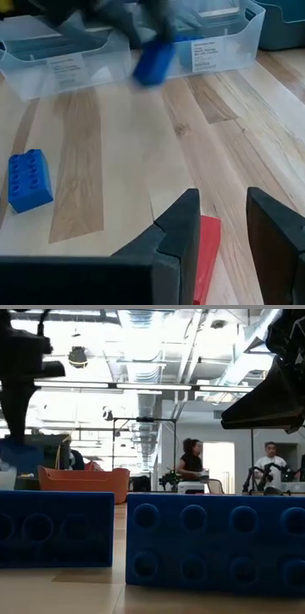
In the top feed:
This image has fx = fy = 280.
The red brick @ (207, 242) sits 18.4 centimetres from the camera.
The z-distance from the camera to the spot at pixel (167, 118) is 35.8 centimetres.
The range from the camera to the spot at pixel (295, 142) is 28.4 centimetres.
